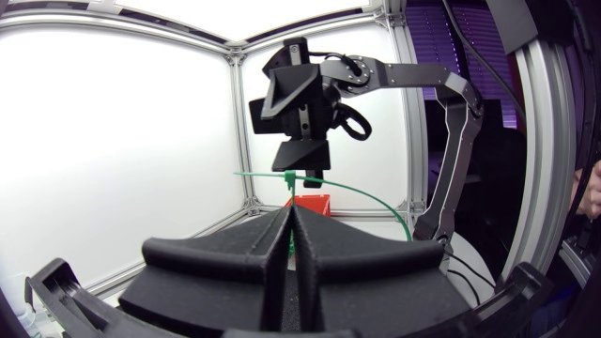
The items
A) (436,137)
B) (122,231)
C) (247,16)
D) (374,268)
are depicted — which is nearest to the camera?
(374,268)

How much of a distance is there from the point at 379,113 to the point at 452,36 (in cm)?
223.0

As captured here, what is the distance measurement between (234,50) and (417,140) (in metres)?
0.852

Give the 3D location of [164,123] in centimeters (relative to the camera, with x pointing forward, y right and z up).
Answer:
(62.5, -42.8, 10.0)

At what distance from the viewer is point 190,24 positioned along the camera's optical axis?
59.7cm

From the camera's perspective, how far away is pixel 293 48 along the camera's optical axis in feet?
0.621

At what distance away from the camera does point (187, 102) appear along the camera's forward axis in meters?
0.715

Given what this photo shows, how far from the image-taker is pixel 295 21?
0.713 meters

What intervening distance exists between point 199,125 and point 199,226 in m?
0.394

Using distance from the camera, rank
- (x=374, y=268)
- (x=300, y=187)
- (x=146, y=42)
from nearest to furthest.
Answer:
(x=374, y=268) < (x=146, y=42) < (x=300, y=187)

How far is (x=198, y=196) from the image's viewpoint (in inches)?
29.43

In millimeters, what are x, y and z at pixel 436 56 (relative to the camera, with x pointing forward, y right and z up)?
(1869, 1676, 1117)

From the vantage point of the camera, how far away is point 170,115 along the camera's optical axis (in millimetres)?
647

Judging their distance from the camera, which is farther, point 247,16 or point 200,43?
point 200,43

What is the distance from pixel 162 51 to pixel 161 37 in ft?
0.176

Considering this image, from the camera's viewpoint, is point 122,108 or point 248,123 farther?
point 248,123

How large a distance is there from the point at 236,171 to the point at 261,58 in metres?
0.529

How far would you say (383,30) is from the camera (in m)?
0.654

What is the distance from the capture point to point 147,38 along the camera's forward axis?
0.527 metres

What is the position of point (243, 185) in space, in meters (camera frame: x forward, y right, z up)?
(0.992, -0.229, -0.155)

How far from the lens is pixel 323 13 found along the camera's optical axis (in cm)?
66.6

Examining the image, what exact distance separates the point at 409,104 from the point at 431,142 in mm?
1133
